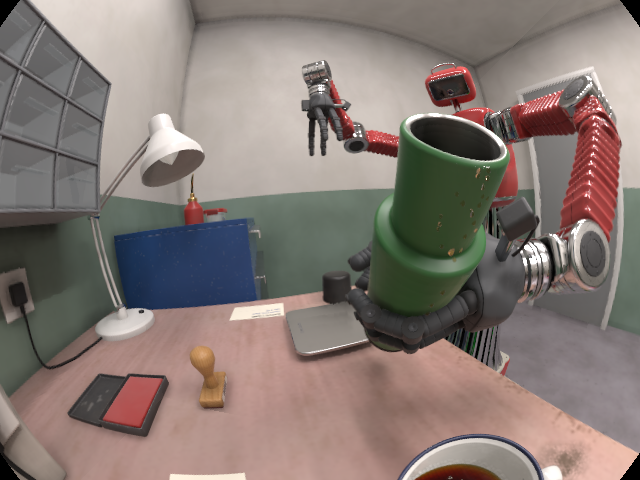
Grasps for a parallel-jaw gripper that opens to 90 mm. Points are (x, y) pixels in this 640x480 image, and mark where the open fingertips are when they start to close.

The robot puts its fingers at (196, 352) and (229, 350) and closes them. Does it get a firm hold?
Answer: No

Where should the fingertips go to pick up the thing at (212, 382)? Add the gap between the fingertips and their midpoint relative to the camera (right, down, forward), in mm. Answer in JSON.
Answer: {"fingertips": [[187, 368], [226, 366]], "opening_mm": 52, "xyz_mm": [-138, 155, 229]}

